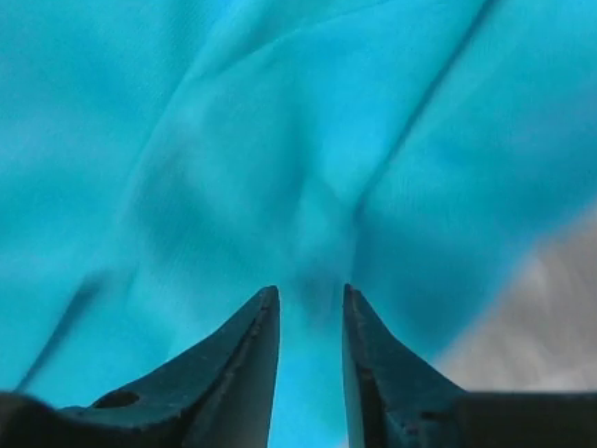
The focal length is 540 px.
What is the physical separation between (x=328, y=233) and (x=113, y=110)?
3.02 inches

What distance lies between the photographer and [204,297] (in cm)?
17.9

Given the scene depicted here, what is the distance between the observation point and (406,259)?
0.587 feet

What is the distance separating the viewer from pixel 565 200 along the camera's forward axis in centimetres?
16.6

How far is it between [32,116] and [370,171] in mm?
109

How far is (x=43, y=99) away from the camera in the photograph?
6.85 inches

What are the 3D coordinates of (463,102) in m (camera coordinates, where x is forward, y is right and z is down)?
(0.157, 0.049, -0.036)

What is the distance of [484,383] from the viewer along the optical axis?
0.20m

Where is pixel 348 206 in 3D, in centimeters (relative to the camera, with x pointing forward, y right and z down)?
(17.2, 1.6, -0.6)

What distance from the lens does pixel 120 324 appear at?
216 millimetres

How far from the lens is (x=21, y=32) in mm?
169

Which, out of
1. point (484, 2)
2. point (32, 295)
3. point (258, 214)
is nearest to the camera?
point (484, 2)

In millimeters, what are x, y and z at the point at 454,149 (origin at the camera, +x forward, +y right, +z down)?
(162, 47, -23)

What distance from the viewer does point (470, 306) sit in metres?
0.19

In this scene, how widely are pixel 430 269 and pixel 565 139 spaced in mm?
58

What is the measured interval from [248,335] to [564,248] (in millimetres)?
120

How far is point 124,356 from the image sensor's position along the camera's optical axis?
8.74 inches

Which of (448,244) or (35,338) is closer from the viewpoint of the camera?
(448,244)

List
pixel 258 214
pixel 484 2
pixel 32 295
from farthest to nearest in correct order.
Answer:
pixel 32 295, pixel 258 214, pixel 484 2

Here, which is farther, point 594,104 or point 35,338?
point 35,338

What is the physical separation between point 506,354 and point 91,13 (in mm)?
179

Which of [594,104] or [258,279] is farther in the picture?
[258,279]

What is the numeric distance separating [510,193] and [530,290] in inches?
1.55
